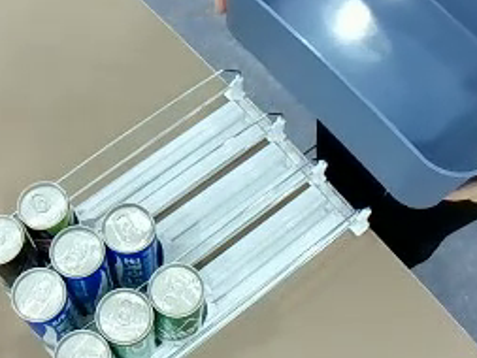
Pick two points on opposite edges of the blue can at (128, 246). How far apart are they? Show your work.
Real size ≈ 4.5 cm
Endpoints: (110, 251), (157, 239)
Size in pixels = √((157 − 110)² + (251 − 239)²) = 49 px
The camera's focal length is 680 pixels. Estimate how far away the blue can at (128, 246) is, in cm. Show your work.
Distance = focal length × real size / size in pixels = 680 × 4.5 / 49 = 62.4 cm
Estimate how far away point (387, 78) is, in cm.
60.3
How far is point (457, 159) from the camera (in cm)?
56.0
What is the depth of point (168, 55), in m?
0.876
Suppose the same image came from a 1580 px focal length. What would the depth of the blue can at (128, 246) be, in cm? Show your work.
Distance = focal length × real size / size in pixels = 1580 × 4.5 / 49 = 145.1 cm
